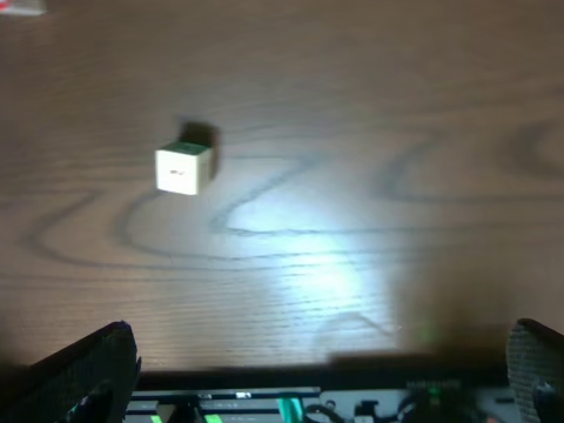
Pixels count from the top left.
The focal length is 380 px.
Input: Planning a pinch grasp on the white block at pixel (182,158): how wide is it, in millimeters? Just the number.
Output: 39
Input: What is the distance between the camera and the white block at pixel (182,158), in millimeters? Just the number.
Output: 270
